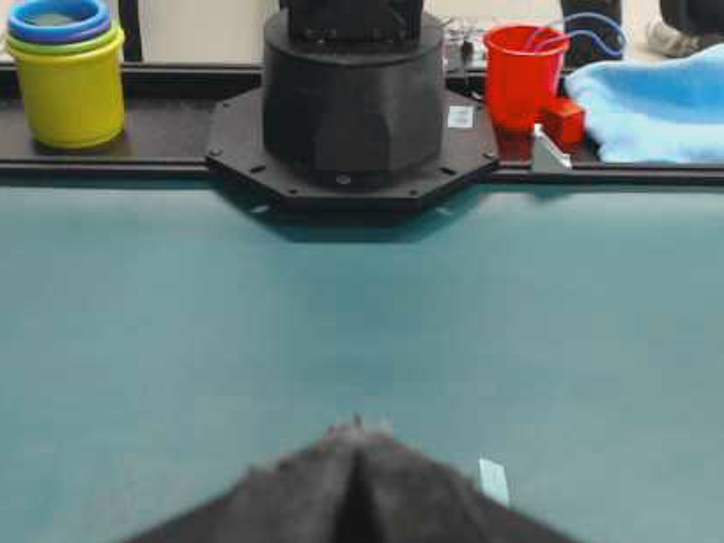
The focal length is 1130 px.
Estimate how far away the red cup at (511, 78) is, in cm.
78.9
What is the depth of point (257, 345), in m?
0.617
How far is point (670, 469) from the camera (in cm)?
53.5
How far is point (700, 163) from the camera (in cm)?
79.0
